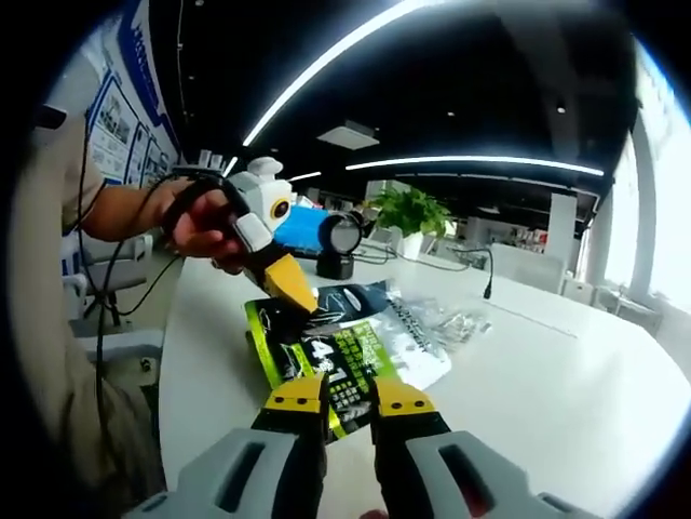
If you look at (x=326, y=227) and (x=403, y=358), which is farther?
(x=326, y=227)

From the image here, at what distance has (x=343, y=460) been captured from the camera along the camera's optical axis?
0.096m

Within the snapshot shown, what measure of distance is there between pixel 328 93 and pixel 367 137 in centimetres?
124.8

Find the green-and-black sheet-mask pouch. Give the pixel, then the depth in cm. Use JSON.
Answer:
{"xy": [329, 363], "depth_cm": 15.0}

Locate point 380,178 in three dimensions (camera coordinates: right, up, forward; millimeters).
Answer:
(564, 2244, 5548)

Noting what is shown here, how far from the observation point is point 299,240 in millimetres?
799

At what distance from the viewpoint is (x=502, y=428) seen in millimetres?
117

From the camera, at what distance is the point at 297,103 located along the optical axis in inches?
118.55

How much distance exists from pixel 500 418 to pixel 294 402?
0.540ft

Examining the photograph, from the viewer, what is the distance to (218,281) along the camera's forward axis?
339mm

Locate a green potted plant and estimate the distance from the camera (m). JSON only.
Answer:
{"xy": [412, 211], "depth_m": 0.915}

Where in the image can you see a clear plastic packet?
[443,323]

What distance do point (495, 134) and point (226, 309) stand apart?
3.922 metres

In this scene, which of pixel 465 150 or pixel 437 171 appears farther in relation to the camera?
pixel 437 171

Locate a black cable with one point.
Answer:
[487,293]

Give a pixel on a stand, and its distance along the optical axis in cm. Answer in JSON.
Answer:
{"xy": [342, 243], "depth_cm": 47.6}

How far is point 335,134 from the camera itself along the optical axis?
378.7 centimetres

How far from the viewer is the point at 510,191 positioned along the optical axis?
4301mm

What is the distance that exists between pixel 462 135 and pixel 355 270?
372.0 cm

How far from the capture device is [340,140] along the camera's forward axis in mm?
4056

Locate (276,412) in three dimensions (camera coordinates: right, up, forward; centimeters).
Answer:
(-3.1, -5.5, 7.0)

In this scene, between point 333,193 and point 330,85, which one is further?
point 333,193

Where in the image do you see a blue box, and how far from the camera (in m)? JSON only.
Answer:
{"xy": [303, 229], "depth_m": 0.804}
